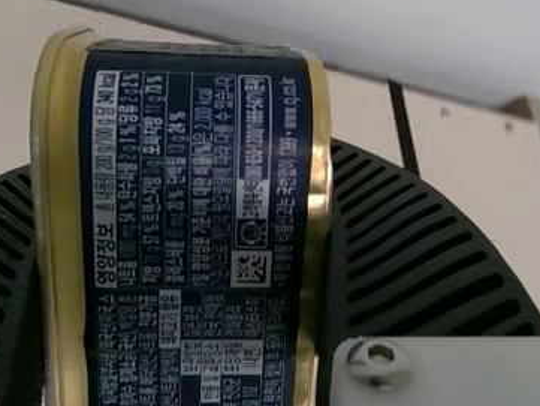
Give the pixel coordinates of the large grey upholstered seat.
I'd need a view that shows the large grey upholstered seat, and this one doesn't.
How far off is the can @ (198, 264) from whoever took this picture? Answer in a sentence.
Its depth is about 3.9 in.
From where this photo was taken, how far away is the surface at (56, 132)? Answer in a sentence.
The surface at (56, 132) sits about 3.5 in away.
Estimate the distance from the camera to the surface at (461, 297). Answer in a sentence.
It's roughly 3.5 in from the lens.
